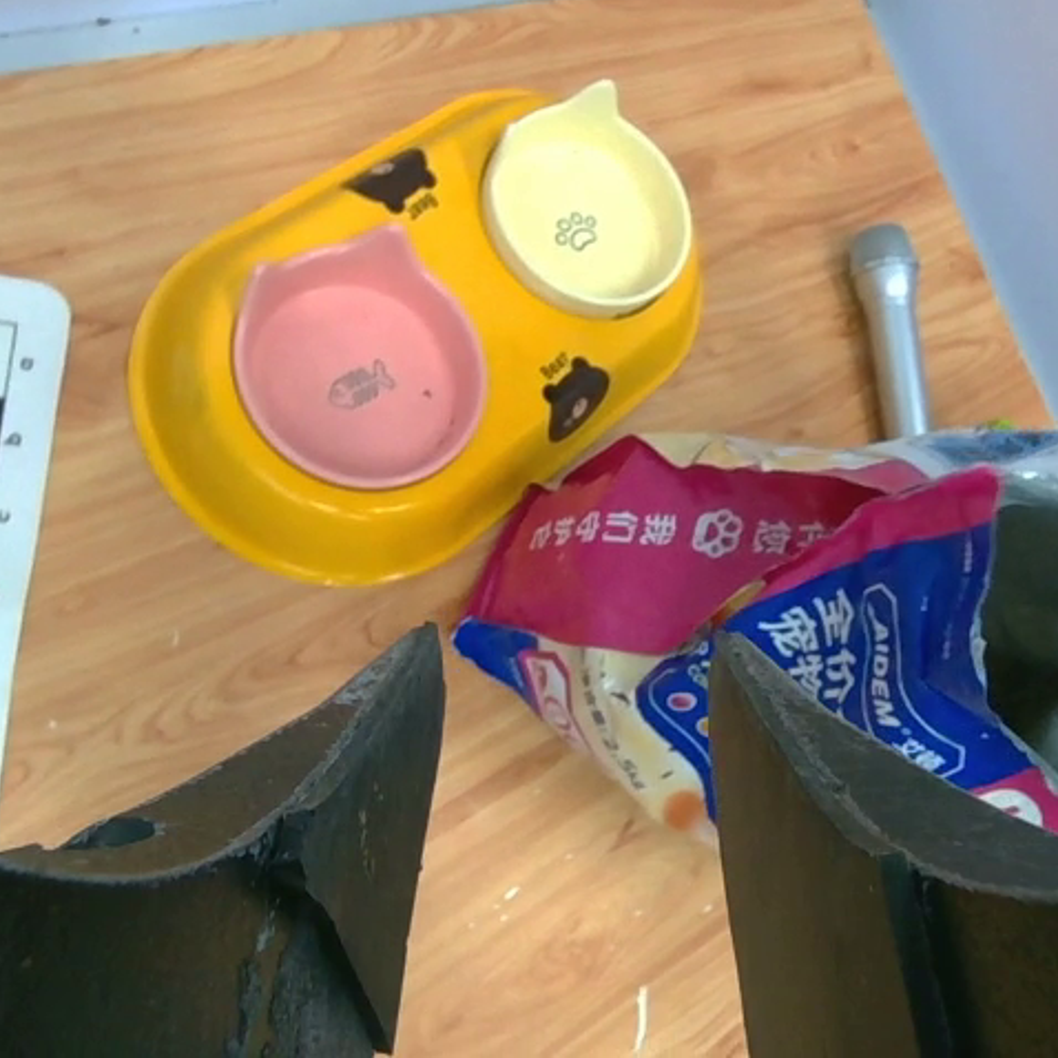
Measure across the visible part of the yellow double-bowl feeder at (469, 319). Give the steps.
Real size ~ 34.7 cm
Opposite edges: (167, 487), (687, 198)
Apparent size = sqrt((687 - 167)**2 + (487 - 198)**2) = 595 px
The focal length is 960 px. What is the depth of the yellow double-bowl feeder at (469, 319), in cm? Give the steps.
Depth = focal length * real size / apparent size = 960 * 34.7 / 595 = 56.0 cm
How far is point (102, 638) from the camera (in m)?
0.449
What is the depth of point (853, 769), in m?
0.092
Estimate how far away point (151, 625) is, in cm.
46.0
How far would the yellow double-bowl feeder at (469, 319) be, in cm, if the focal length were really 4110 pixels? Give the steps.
Depth = focal length * real size / apparent size = 4110 * 34.7 / 595 = 239.7 cm
